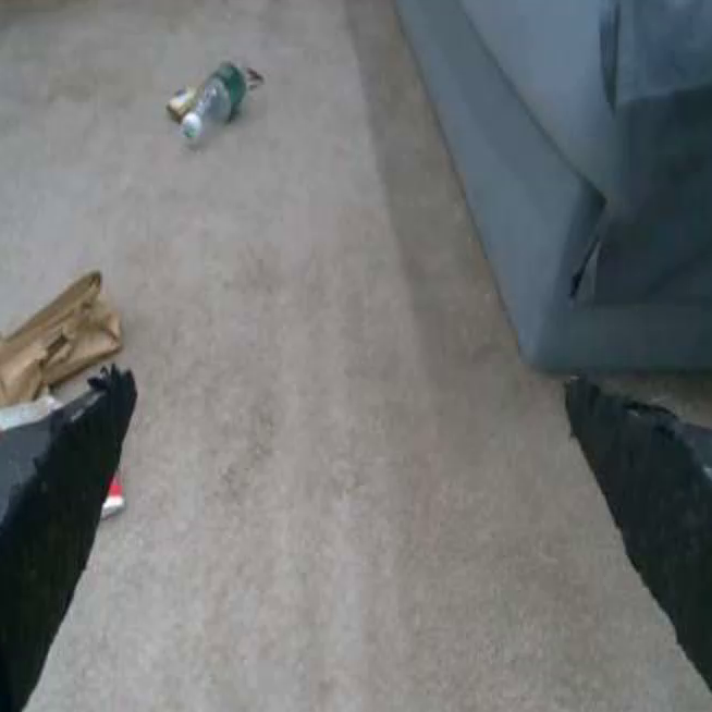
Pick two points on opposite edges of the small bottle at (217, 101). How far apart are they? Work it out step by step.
Real size ≈ 15.4 cm
Edge pixels: (189, 144), (239, 69)
Apparent size = sqrt((239 - 189)^2 + (144 - 69)^2) = 90 px
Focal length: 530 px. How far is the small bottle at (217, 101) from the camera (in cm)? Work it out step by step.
Depth = focal length * real size / apparent size = 530 * 15.4 / 90 = 90.7 cm
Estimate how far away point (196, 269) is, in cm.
69.6
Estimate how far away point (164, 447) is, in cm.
52.6
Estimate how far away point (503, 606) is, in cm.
43.2
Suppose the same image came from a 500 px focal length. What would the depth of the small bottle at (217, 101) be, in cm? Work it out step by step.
Depth = focal length * real size / apparent size = 500 * 15.4 / 90 = 85.6 cm
